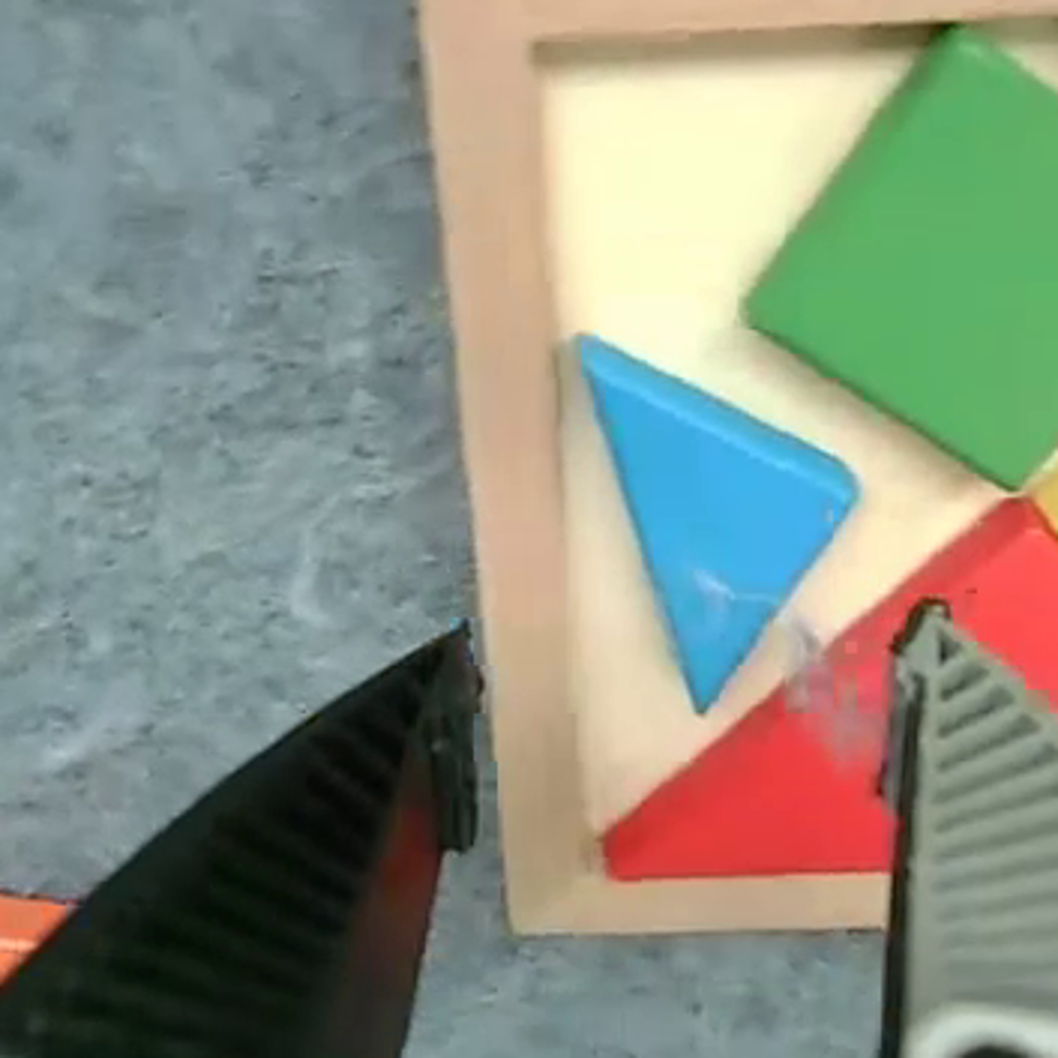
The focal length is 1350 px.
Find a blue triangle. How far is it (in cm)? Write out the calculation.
Location: (714, 508)
Opposite edges: (633, 528), (838, 459)
Apparent size = sqrt((838 - 633)^2 + (528 - 459)^2) = 216 px
Actual size: about 2.3 cm
Depth = focal length * actual size / apparent size = 1350 * 2.3 / 216 = 14.4 cm
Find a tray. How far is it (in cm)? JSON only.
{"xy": [487, 352], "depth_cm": 14.0}
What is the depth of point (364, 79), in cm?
13.7
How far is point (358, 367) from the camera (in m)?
0.150
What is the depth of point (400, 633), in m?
0.164
